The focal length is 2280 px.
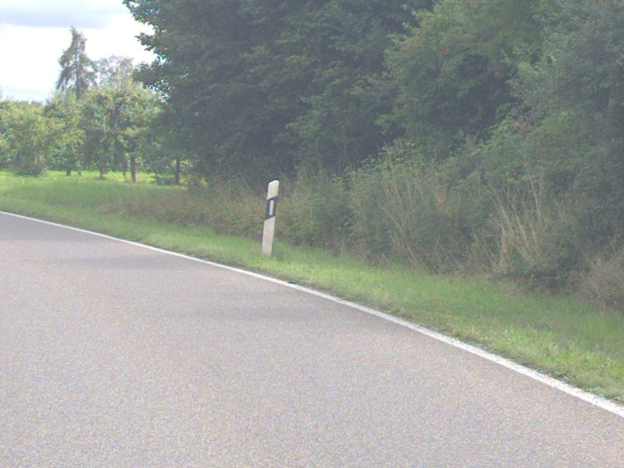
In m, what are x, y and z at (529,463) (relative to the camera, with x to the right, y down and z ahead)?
(1.05, 1.10, 11.10)

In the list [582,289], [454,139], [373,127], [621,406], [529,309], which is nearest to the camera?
[621,406]

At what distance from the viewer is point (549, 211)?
2463 centimetres

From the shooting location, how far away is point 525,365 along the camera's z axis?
15.7 m

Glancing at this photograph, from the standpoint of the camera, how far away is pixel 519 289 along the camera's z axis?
23708mm

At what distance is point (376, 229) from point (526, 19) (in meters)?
3.57

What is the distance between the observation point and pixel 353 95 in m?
37.0

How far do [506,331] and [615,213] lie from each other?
4329 millimetres

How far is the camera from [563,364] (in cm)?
1521

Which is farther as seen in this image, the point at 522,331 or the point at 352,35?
the point at 352,35

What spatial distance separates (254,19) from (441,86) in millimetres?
10227

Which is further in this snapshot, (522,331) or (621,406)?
(522,331)

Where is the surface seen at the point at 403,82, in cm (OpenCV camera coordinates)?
(138, -229, 3468)

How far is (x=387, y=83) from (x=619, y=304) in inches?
654

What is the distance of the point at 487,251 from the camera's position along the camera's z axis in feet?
85.9

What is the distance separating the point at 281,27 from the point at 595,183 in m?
21.5

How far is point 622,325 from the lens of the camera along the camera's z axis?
19.3m

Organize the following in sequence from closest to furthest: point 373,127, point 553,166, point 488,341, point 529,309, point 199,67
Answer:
point 488,341
point 529,309
point 553,166
point 373,127
point 199,67

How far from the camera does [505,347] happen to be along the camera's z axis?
16922mm

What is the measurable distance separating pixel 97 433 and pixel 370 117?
80.1 ft

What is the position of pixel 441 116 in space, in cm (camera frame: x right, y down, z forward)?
(189, -170, 3330)

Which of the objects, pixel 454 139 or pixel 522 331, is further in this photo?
pixel 454 139

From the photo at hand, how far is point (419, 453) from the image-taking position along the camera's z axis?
11465mm
